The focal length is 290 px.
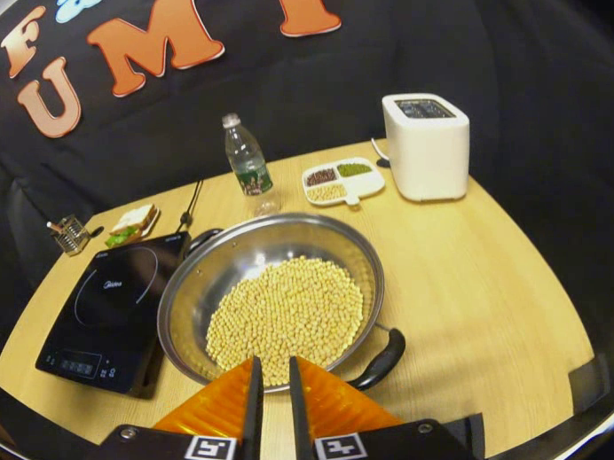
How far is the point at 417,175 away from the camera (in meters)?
0.426

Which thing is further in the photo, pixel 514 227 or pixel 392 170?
pixel 392 170

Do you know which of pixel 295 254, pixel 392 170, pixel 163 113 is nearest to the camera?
pixel 295 254

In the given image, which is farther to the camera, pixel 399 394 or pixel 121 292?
pixel 121 292

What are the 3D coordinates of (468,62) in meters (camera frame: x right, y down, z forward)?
(0.482, -0.535, 0.568)

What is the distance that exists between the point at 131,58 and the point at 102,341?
2.502ft

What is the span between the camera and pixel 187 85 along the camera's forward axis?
0.613 meters

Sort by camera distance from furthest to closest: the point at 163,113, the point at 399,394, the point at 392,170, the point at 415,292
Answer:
1. the point at 163,113
2. the point at 392,170
3. the point at 415,292
4. the point at 399,394

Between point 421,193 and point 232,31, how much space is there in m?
0.624

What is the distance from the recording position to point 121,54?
49.1cm

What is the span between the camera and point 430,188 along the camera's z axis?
43.3cm

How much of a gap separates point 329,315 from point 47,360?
1.479ft

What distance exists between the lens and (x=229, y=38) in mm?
541

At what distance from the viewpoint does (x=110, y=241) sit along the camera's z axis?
538 millimetres

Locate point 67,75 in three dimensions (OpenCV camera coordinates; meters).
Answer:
(-0.664, -0.528, 0.471)

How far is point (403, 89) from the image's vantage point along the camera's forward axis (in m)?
0.672

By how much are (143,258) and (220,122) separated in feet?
1.605

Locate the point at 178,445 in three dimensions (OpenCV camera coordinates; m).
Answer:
(-0.035, 0.073, 0.054)

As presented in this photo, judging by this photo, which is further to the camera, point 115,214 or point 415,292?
point 115,214

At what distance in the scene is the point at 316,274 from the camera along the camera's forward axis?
36.3 cm

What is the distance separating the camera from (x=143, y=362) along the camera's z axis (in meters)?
0.258

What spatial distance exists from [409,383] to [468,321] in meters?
0.104

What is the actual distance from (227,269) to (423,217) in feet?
1.038
